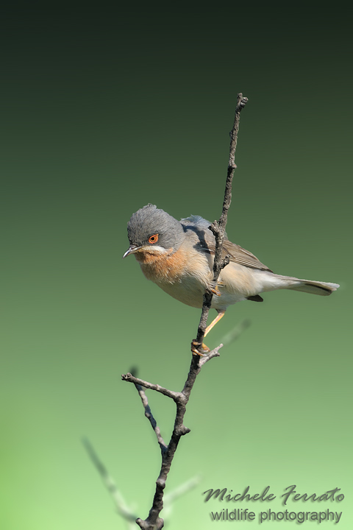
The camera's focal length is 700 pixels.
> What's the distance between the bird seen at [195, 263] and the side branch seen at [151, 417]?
A straight line from the bird seen at [195, 263] to the side branch seen at [151, 417] would be 10.0 cm long.
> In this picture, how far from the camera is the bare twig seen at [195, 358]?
From the lens, the bare twig seen at [195, 358] is about 33.2 cm away.
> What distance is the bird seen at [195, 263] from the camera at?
From the lens, the bird seen at [195, 263] is about 40.2 cm away.
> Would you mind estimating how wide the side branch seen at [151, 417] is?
Side to side, the width of the side branch seen at [151, 417] is about 0.3 cm.
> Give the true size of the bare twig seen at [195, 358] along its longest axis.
The overall length of the bare twig seen at [195, 358] works out to 20.0 cm.
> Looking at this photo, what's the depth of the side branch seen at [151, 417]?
Looking through the camera, the side branch seen at [151, 417] is about 33.9 cm away.
